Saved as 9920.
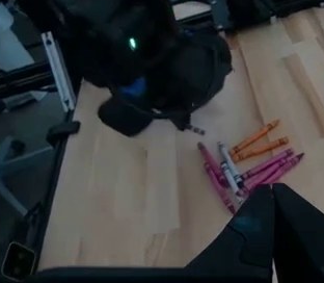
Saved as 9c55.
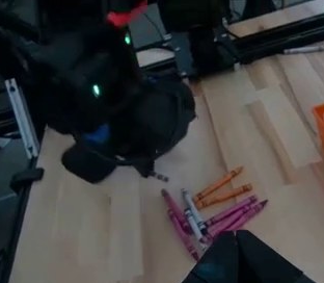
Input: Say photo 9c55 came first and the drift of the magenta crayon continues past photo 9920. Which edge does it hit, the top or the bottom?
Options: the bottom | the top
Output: the top
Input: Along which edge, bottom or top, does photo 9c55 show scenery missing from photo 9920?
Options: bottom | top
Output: top
